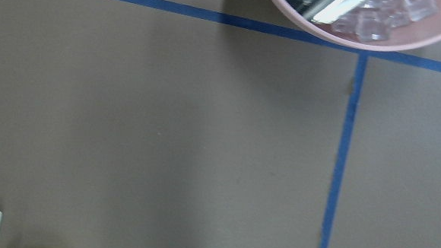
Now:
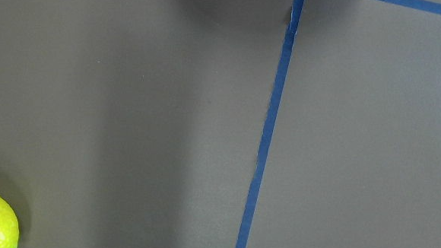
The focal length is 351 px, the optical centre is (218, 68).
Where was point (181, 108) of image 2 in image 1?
[244, 180]
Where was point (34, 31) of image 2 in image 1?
[94, 102]
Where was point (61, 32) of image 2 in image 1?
[123, 103]
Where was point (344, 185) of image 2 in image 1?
out of view
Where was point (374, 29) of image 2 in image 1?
[434, 99]
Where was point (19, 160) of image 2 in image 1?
[75, 237]
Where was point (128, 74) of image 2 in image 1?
[190, 146]
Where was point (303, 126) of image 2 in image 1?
[368, 198]
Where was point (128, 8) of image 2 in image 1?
[190, 79]
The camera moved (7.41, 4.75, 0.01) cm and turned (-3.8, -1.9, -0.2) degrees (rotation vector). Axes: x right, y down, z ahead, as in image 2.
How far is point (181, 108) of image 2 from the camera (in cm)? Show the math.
Match in image 1: (244, 180)
Lens distortion: small
Without the rotation = (244, 180) rotated by (3.8, 1.9, 0.2) degrees = (255, 155)
Disparity in x = 255 - 181 = 74 px
Pixels from centre = 255 - 218 = 37 px
Depth = (focal length × move right - pixels from centre × move ahead) / disparity = (351 × 7.41 - 37 × 0.01) / 74 = (2600.91 - 0.37) / 74 = 2600.54 / 74 = 35.1 cm
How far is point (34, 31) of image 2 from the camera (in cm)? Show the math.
Match in image 1: (94, 102)
Lens distortion: small
Without the rotation = (94, 102) rotated by (3.8, 1.9, 0.2) degrees = (107, 78)
Disparity in x = 107 - 34 = 73 px
Pixels from centre = 107 - 218 = -111 px
Depth = (focal length × move right - pixels from centre × move ahead) / disparity = (351 × 7.41 - (-111) × 0.01) / 73 = (2600.91 - (-1.11)) / 73 = 2602.02 / 73 = 35.6 cm
